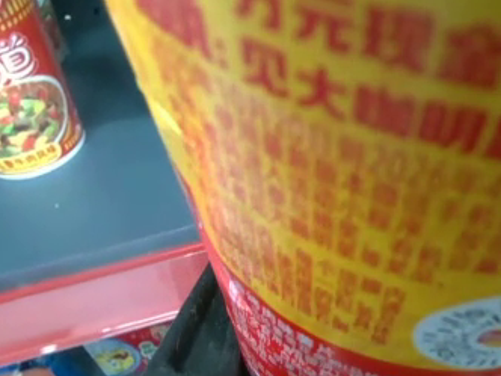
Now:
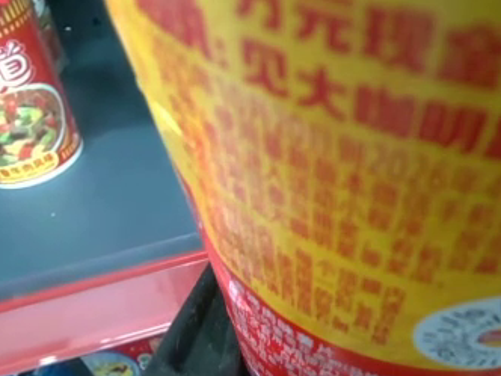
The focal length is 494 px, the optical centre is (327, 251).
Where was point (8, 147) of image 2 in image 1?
[12, 138]
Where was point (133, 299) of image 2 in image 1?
[136, 289]
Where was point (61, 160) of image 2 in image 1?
[63, 151]
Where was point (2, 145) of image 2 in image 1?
[6, 137]
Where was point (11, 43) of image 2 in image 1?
[14, 35]
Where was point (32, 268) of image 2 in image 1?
[37, 258]
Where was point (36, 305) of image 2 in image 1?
[42, 295]
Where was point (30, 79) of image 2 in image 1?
[33, 71]
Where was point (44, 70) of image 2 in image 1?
[47, 62]
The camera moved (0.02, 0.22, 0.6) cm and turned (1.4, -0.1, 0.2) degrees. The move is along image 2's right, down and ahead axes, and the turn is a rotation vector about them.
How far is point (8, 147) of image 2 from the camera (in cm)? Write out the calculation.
Same point in image 1: (12, 138)
Lens distortion: small
With the camera's turn undone = (12, 138) rotated by (-1.4, 0.1, -0.2) degrees = (14, 152)
Disparity in x = 14 - 8 = 6 px, too small to triangulate
Depth by eye: about 28.6 cm
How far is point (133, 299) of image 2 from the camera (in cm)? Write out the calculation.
Same point in image 1: (136, 289)
Lens distortion: small
With the camera's turn undone = (136, 289) rotated by (-1.4, 0.1, -0.2) degrees = (137, 302)
Disparity in x = 137 - 133 = 4 px, too small to triangulate
Depth by eye: about 27.8 cm
